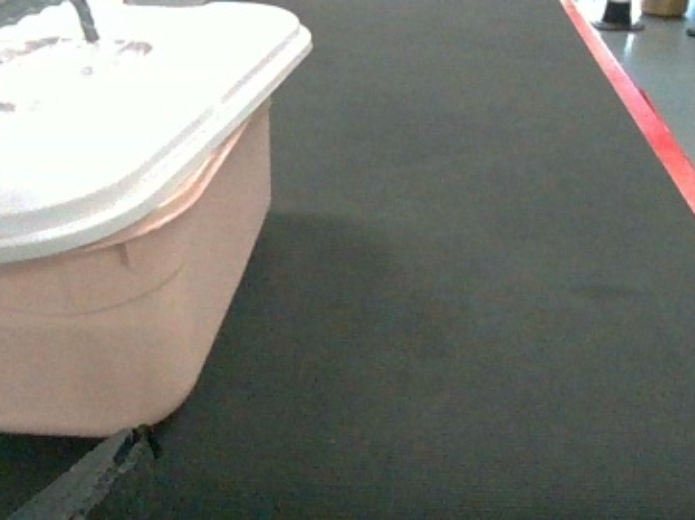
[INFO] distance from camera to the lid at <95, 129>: 352 millimetres
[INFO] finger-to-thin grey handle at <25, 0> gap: 407 millimetres
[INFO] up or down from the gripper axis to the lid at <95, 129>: down
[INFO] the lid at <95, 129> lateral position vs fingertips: left 147 millimetres
